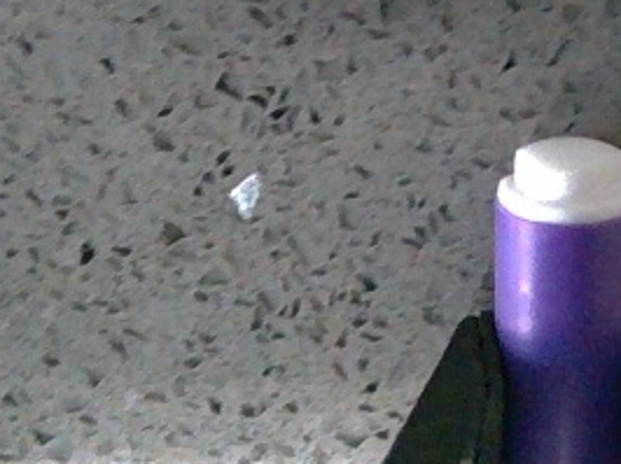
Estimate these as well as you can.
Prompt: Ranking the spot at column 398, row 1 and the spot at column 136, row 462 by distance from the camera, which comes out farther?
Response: the spot at column 136, row 462

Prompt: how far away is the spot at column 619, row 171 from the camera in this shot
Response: 0.088m

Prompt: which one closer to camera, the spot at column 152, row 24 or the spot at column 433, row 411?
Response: the spot at column 433, row 411

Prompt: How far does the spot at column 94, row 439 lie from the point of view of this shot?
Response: 0.121m

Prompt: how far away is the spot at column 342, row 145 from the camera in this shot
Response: 0.103m

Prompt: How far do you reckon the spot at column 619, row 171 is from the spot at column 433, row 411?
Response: 0.029m

